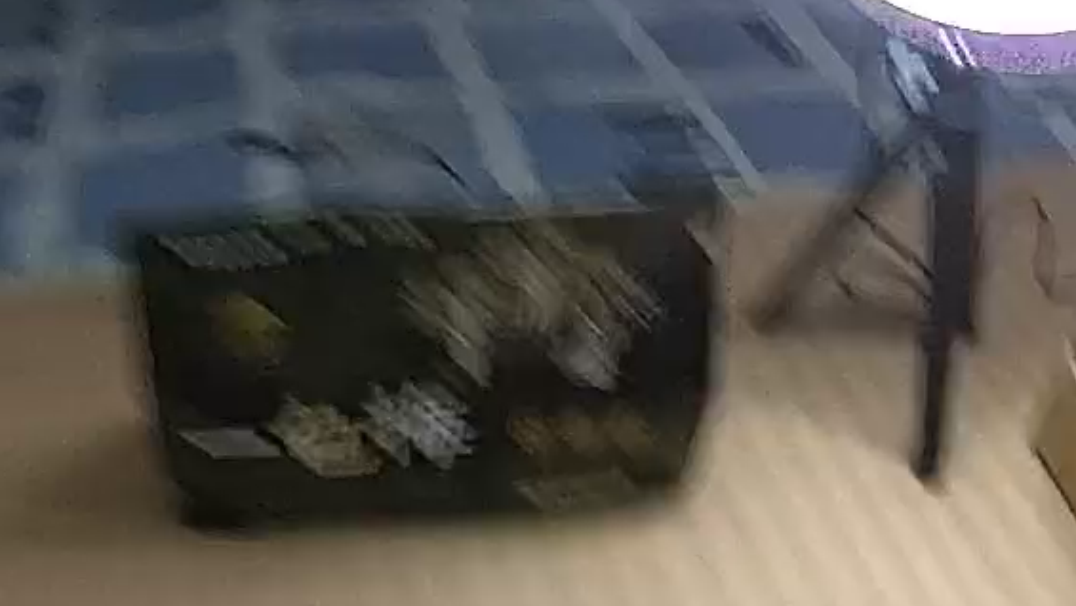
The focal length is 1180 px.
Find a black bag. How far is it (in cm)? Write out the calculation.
Position in the image: (366, 359)
Endpoints: (150, 374), (713, 348)
Size in the image = √((713 − 150)² + (374 − 348)²) = 564 px
True size ≈ 23.1 cm
Depth = focal length × true size ÷ size in the image = 1180 × 23.1 ÷ 564 = 48.3 cm
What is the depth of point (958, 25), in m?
0.47
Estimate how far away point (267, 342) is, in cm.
44.8
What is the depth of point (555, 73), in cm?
85.0
